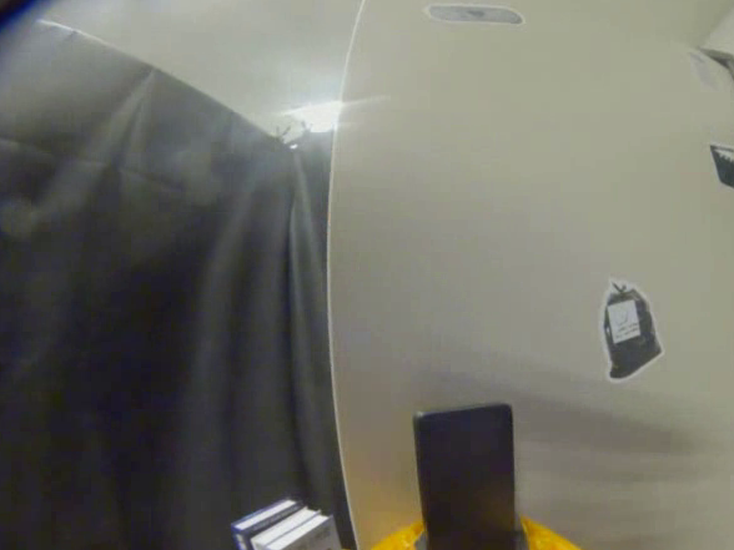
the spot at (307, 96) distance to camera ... 220.8 cm
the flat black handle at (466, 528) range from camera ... 10.2 cm
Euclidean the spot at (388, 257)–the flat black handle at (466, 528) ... 11.0 cm
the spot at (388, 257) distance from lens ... 14.9 cm
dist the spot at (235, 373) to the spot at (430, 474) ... 86.0 cm
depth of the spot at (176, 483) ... 66.7 cm
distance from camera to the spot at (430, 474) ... 10.7 cm
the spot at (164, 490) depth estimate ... 64.0 cm
